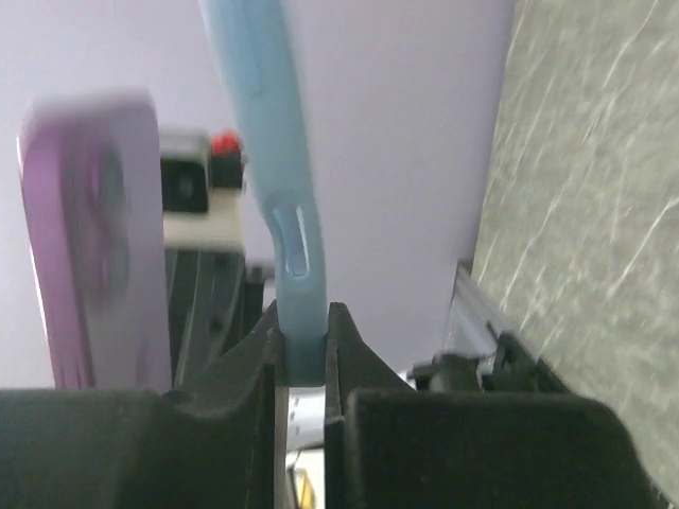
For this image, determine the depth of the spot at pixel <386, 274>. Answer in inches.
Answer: 31.5in from the camera.
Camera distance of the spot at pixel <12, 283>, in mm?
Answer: Around 739mm.
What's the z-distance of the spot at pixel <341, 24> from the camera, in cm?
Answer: It's 64.6cm away.
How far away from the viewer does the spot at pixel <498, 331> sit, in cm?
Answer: Looks like 66.2cm.
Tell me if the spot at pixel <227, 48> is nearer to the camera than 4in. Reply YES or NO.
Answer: YES
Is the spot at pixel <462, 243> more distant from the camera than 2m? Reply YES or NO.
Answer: NO
